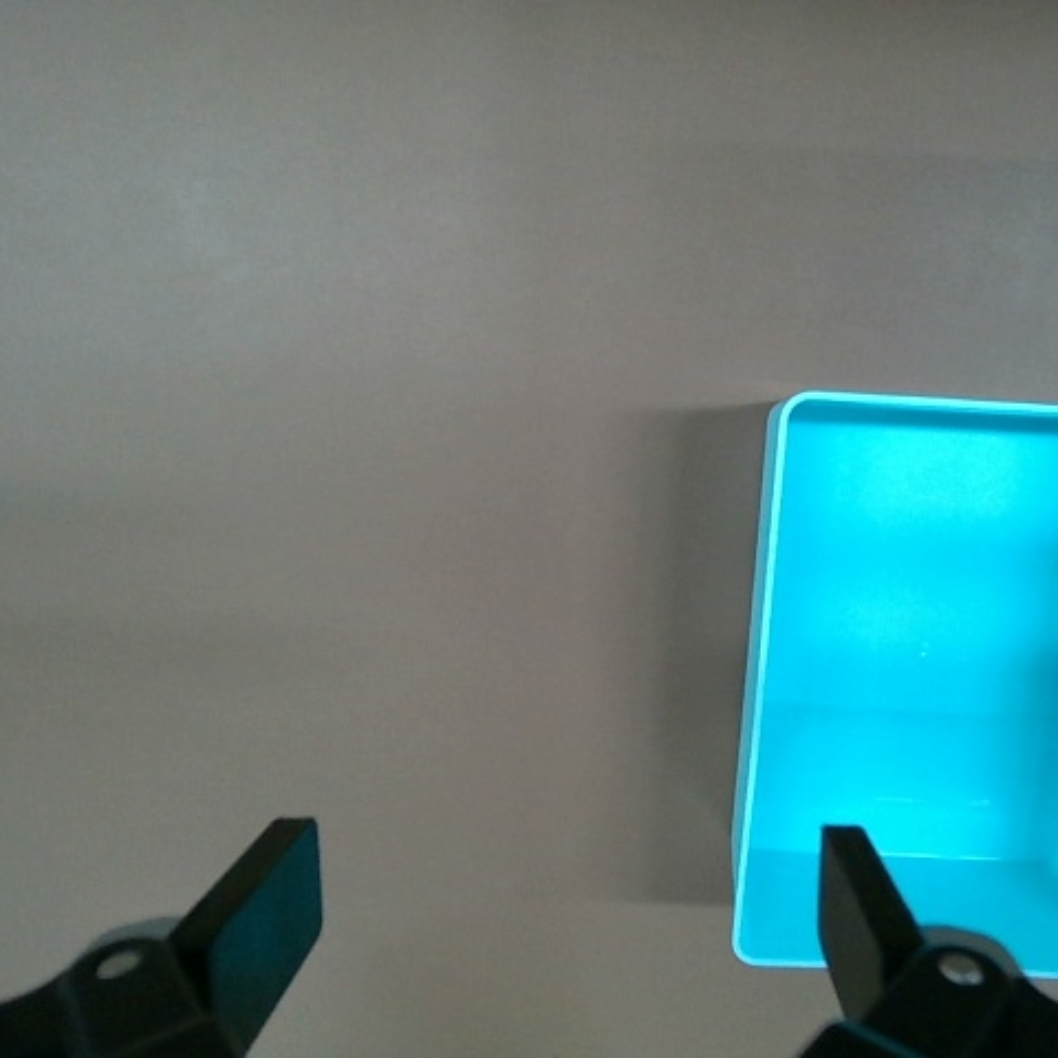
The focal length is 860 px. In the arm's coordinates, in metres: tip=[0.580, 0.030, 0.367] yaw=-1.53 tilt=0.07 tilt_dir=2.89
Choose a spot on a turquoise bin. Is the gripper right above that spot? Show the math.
Turquoise bin: pixel (997, 583)
Going straight down, the gripper lands at: (620, 529)
Offset right in the image ≈ 0.225 m
Offset up in the image ≈ -0.035 m
Image right, in the arm's axes = (cos(yaw), sin(yaw)) = (cos(-1.53), sin(-1.53)) = (0.041, -0.999)
Image up, in the arm's axes = (-sin(yaw), cos(yaw)) = (0.999, 0.041)
Move = offset right × image right + offset up × image up = 0.225 × (0.041, -0.999) + (-0.035) × (0.999, 0.041) = (-0.026, -0.226) m
Target = tip + move = (0.580, 0.030) + (-0.026, -0.226) = (0.554, -0.196) m
Length of the move = √((-0.026)² + (-0.226)²) = 0.227 m
Lined up (within 0.02 m)? 0.227 ≥ 0.02, so no
